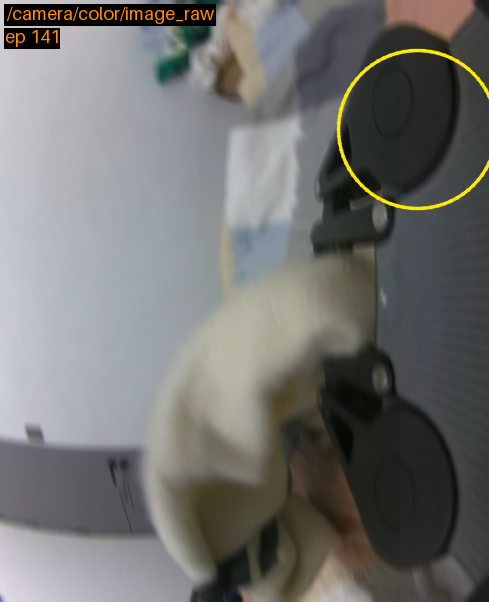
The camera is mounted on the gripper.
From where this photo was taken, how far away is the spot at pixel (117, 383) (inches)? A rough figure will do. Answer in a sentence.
It's 44 inches away.
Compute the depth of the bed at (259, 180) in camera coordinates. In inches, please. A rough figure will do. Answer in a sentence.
Its depth is about 17 inches.
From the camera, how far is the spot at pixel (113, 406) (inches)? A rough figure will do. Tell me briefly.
Somewhere near 45 inches.
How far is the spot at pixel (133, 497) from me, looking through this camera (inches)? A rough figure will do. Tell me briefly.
Close to 50 inches.
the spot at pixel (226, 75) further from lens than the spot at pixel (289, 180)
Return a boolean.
True
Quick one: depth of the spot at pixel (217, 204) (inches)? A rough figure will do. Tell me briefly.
Roughly 43 inches from the viewpoint.
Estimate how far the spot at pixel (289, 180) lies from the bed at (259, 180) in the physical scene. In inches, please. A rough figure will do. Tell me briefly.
Close to 2 inches.
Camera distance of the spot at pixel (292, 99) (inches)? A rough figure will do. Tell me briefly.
About 14 inches from the camera.
